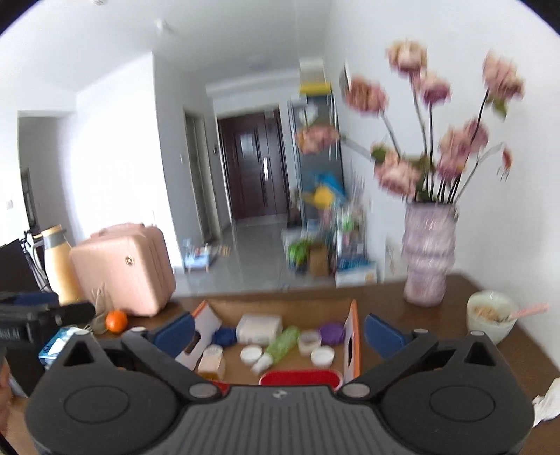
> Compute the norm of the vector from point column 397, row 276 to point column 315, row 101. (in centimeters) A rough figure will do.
Just about 231 cm.
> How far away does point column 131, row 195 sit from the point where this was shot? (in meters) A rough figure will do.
I'd say 2.65 m.
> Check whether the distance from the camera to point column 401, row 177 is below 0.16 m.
nope
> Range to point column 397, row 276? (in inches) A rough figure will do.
Close to 52 in.
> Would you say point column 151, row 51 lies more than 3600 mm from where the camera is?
nope
